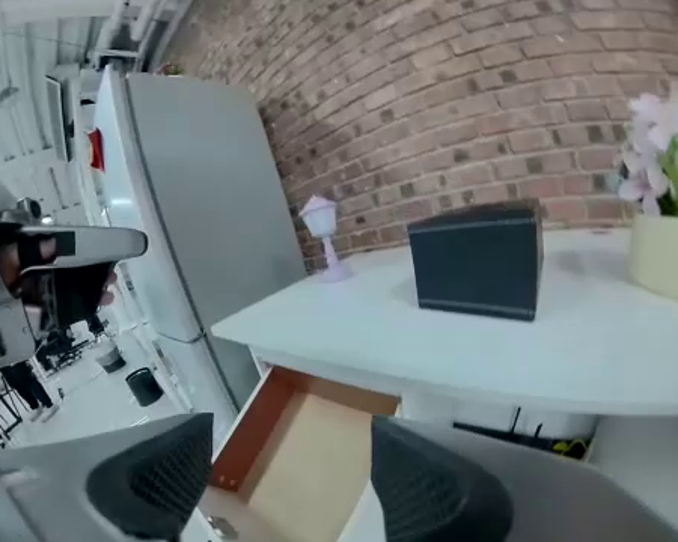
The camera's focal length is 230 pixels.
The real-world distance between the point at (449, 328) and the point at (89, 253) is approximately 12.8 inches.
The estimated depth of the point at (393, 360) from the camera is 7.5 inches.
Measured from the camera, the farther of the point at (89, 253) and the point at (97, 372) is the point at (97, 372).
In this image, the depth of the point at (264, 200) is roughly 31.0 inches.
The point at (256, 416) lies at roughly 15.2 inches from the camera.
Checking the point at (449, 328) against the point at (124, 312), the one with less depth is the point at (449, 328).
